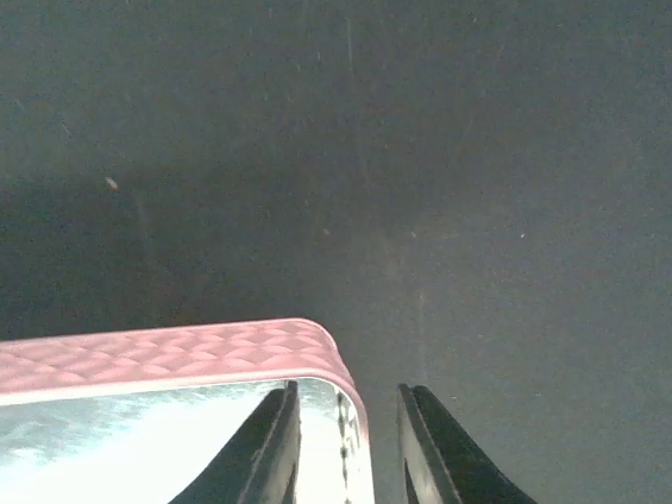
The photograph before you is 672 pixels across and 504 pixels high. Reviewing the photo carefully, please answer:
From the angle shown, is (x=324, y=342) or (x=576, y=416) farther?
(x=576, y=416)

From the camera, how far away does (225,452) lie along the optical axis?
65mm

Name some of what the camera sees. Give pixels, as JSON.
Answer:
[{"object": "tray wall", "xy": [358, 409]}]

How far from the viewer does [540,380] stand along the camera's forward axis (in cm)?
15.8

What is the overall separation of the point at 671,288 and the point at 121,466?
192 millimetres

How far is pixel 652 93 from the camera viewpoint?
0.520ft

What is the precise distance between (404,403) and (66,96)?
0.409 feet

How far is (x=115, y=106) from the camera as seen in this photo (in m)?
0.134

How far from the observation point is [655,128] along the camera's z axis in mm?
159

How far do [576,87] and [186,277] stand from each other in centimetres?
14.1

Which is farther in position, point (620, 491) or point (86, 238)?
point (620, 491)

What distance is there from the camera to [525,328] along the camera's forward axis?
0.156 m

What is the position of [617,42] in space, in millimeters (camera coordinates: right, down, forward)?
(95, -71, 156)

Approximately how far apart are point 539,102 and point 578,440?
0.117m

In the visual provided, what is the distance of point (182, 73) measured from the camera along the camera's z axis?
0.136 metres

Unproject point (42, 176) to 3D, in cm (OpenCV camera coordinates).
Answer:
(-8.4, -2.2, 13.2)

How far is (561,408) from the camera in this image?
16.0 cm
